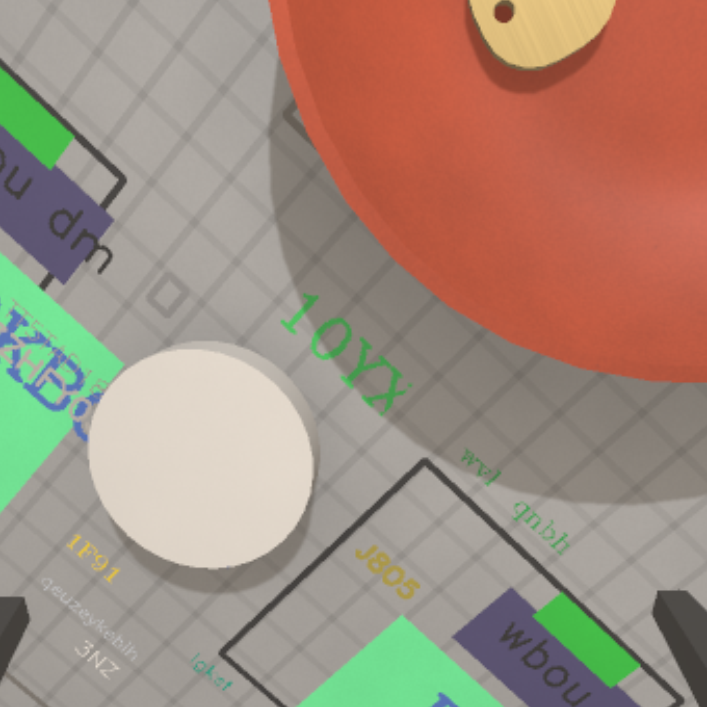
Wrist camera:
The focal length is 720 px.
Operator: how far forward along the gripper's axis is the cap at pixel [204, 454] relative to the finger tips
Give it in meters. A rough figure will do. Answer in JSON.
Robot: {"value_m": 0.07}
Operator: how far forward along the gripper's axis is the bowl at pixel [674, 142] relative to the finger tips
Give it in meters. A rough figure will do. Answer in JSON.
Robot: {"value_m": 0.07}
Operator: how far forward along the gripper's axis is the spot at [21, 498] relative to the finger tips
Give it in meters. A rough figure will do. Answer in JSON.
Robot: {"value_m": 0.08}
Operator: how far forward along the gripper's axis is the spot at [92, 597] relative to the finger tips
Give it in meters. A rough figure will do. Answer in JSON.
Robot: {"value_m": 0.07}
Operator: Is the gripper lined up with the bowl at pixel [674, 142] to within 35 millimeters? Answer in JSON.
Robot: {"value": false}
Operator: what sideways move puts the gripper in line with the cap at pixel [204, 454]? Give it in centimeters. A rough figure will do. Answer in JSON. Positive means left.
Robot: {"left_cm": 3}
